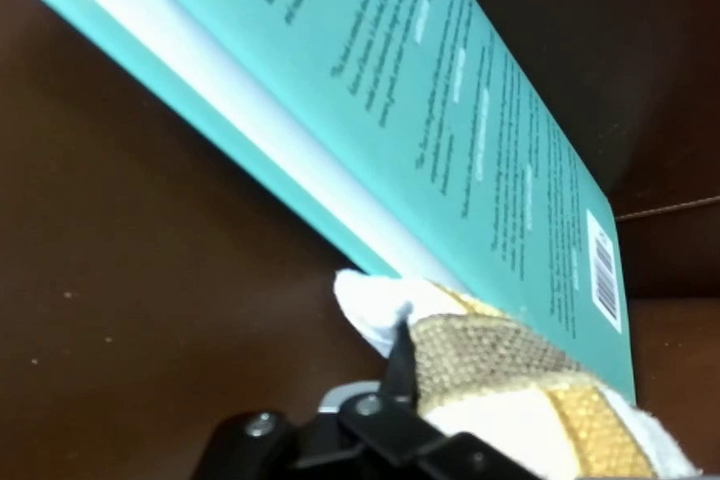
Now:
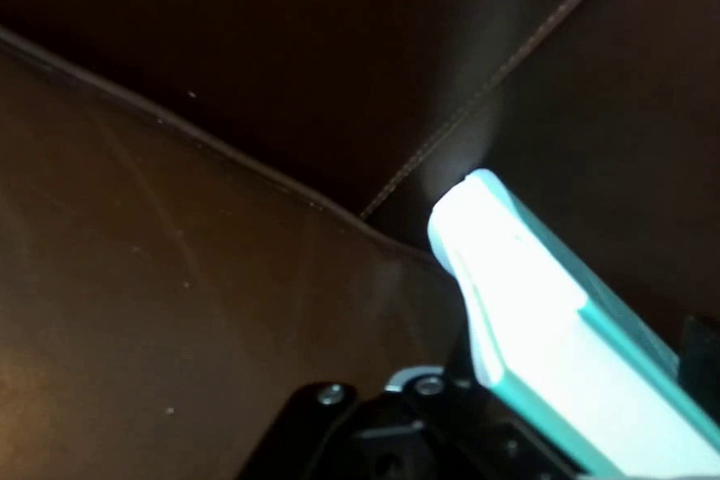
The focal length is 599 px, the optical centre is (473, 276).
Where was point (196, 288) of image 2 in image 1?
out of view
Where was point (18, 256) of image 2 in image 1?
out of view
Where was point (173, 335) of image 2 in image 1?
out of view
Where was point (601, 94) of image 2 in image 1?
out of view
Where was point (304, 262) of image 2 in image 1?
out of view
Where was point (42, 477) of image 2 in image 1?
out of view
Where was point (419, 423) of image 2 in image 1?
on the gripper
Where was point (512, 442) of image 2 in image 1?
on the gripper
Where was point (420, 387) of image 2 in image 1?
on the gripper
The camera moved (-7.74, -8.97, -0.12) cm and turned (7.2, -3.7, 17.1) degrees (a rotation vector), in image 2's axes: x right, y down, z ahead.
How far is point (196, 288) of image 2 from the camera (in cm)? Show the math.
Same point in image 1: out of view, so can't triangulate
Depth by eye ~ 15.5 cm
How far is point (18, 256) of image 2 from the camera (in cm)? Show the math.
Same point in image 1: out of view, so can't triangulate
Depth by eye ~ 13.3 cm
